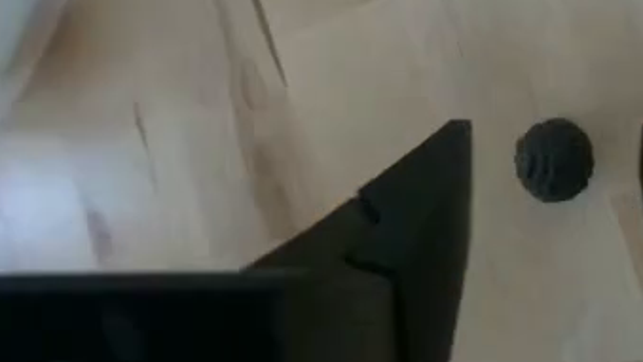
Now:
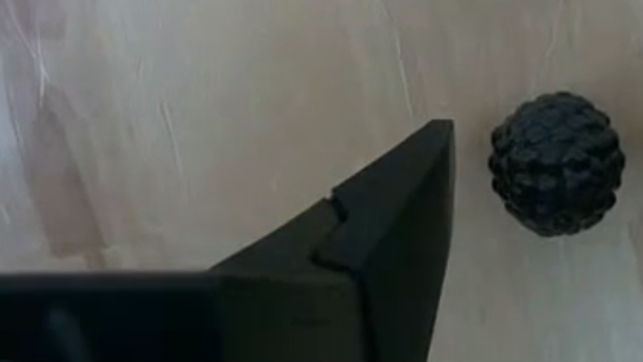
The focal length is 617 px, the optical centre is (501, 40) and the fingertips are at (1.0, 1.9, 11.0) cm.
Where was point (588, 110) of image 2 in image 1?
[571, 126]
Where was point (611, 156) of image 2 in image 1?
[584, 150]
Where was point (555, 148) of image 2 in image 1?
[551, 148]
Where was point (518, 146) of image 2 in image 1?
[529, 149]
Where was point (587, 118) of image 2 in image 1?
[569, 130]
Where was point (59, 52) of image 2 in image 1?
[265, 118]
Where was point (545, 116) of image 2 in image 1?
[545, 131]
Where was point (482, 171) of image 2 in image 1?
[509, 165]
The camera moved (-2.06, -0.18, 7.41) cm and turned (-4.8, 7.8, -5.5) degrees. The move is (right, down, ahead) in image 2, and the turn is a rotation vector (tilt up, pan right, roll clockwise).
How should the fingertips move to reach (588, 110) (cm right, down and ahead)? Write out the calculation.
In image 1: (571, 126)
Lens distortion: small
Without the rotation = (571, 126) rotated by (4.8, -7.8, 5.5) degrees = (481, 76)
Shift in x = 481 - 588 = -107 px
Pixels from centre = 481 - 501 = -20 px
Depth = (focal length * move right - pixels from centre * move ahead) / shift = (617 * (-2.06) - (-20) * 7.41) / (-107) = (-1271.02 - (-148.2)) / (-107) = -1122.82 / (-107) = 10.5 cm
Right of the camera = (x - centre x) * depth / focal length = (588 - 501) * 10.5 / 617 = 1.5 cm
Down from the camera = (y - centre y) * depth / focal length = (110 - 40) * 10.5 / 617 = 1.2 cm
Offset = (right, down, depth) - fingertips = (1.5, 1.2, 10.5) - (1.0, 1.9, 11.0) = (0.5, -0.7, -0.5) cm
Would the fingertips close on that exact spot? yes
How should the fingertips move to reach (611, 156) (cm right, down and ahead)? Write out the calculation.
In image 1: (584, 150)
Lens distortion: small
Without the rotation = (584, 150) rotated by (4.8, -7.8, 5.5) degrees = (491, 100)
Shift in x = 491 - 611 = -120 px
Pixels from centre = 491 - 501 = -10 px
Depth = (focal length * move right - pixels from centre * move ahead) / shift = (617 * (-2.06) - (-10) * 7.41) / (-120) = (-1271.02 - (-74.1)) / (-120) = -1196.92 / (-120) = 10.0 cm
Right of the camera = (x - centre x) * depth / focal length = (611 - 501) * 10.0 / 617 = 1.8 cm
Down from the camera = (y - centre y) * depth / focal length = (156 - 40) * 10.0 / 617 = 1.9 cm
Offset = (right, down, depth) - fingertips = (1.8, 1.9, 10.0) - (1.0, 1.9, 11.0) = (0.8, 0.0, -1.0) cm
Would the fingertips close on that exact spot? yes
